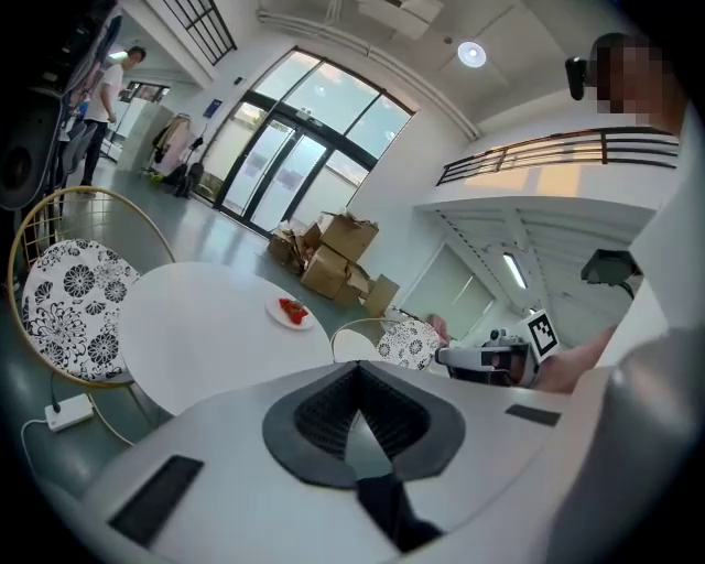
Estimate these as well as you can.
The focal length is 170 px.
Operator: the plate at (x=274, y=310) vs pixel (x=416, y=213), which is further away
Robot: Pixel (x=416, y=213)
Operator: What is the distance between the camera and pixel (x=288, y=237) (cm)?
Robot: 262 cm
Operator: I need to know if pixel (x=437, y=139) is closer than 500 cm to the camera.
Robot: Yes
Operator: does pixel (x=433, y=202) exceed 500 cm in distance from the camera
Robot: No
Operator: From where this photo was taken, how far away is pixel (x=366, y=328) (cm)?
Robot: 262 cm
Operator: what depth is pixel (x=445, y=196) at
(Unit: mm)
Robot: 2438 mm
